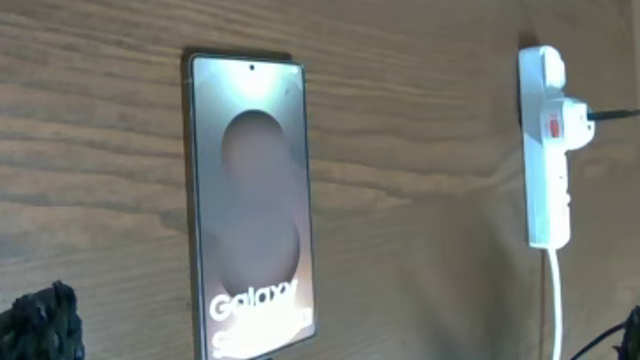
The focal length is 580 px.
- the phone at (245, 94) length: 16cm
